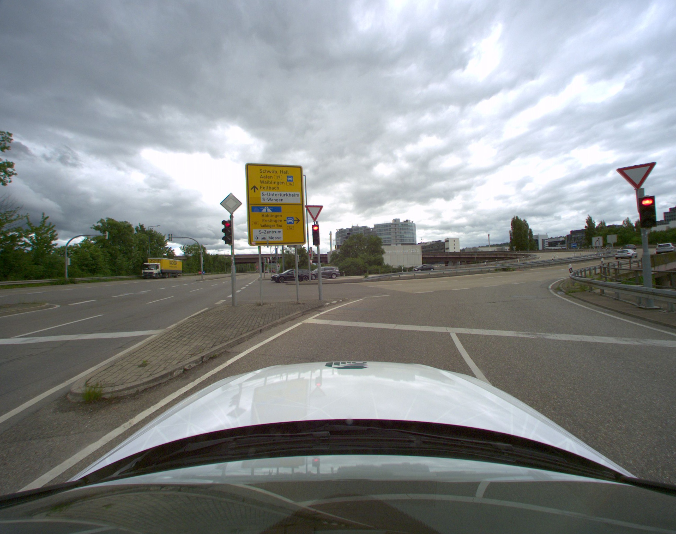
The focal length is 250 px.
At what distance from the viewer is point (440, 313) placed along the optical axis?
7.79m

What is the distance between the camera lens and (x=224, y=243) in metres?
9.59

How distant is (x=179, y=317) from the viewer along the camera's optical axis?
26.3 feet

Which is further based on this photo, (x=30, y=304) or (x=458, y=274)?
(x=458, y=274)

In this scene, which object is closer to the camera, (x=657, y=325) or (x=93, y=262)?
(x=657, y=325)

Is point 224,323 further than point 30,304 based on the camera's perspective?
No

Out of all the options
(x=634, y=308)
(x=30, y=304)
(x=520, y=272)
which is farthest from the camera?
(x=520, y=272)

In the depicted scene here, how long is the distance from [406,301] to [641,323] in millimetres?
6464

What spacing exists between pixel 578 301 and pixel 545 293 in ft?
8.61

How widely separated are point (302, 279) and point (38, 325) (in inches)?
843

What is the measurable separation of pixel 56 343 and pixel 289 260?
57.3 meters

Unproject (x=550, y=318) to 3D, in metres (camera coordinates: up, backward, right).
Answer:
(-1.42, -6.90, 5.66)

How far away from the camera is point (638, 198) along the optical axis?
7473mm

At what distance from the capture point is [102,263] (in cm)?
3937

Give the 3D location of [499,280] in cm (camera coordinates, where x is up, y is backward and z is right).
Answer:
(-120, -2103, 1303)

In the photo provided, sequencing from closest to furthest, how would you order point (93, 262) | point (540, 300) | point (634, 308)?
point (634, 308)
point (540, 300)
point (93, 262)

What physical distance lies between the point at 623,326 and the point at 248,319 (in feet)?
30.0

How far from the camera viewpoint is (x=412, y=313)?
313 inches

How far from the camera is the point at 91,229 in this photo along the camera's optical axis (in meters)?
39.9

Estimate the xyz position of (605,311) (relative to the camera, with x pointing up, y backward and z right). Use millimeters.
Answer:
(-1367, -7550, 7831)

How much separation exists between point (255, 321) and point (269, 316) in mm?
700

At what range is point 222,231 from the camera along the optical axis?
9513 mm

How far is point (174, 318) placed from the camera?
26.2ft
